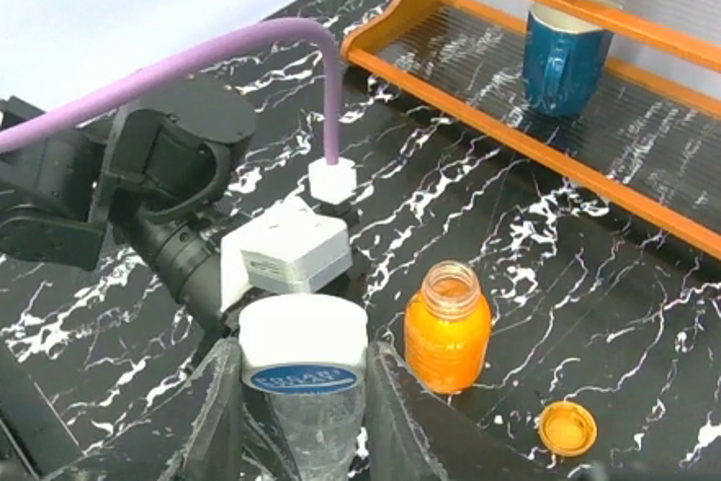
Please work out how wide the bottle at pixel <448, 313> is. In cm, please.
Around 6.1 cm, I'd say.
Camera-to-blue label range? In cm, please.
Around 14.1 cm.
Say the depth of the bottle at pixel <448, 313>. In cm, please.
I'd say 44.6 cm.
